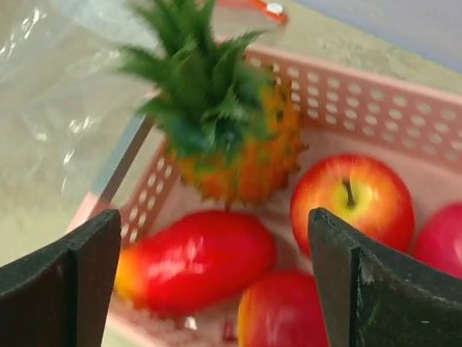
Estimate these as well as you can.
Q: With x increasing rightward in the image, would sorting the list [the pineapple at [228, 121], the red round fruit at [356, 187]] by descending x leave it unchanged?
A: no
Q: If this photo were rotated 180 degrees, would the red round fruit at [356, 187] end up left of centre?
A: yes
